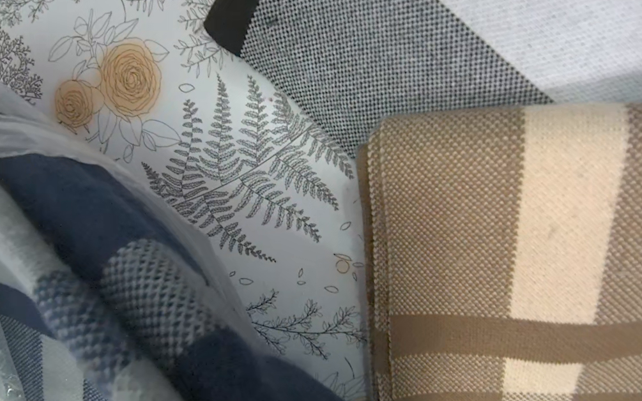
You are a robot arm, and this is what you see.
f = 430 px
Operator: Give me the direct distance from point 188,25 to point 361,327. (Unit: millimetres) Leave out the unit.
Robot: 187
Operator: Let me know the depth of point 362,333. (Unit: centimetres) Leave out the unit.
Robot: 24.7
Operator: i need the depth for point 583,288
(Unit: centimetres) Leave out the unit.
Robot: 19.0
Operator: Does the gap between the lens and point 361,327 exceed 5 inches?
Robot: Yes.
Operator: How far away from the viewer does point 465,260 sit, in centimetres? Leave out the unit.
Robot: 20.1
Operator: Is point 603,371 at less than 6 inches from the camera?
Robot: No.
